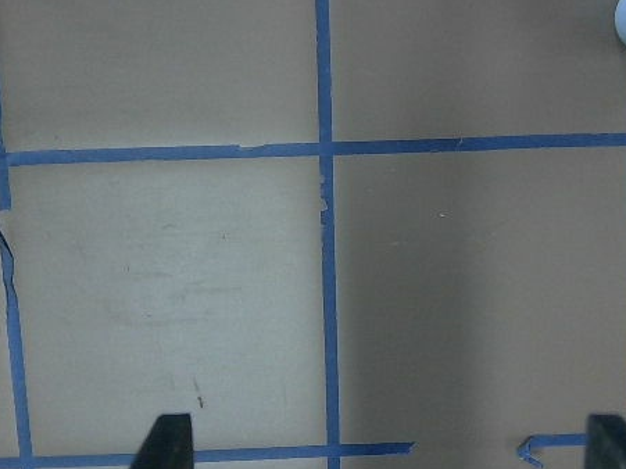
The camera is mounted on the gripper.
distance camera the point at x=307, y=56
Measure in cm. 46.6 centimeters.
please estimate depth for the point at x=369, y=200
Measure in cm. 48.4 centimeters.
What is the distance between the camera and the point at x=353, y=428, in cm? 51.7 centimeters.
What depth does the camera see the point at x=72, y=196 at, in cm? 48.5 centimeters.
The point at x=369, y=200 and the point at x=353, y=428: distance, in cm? 18.2 centimeters.
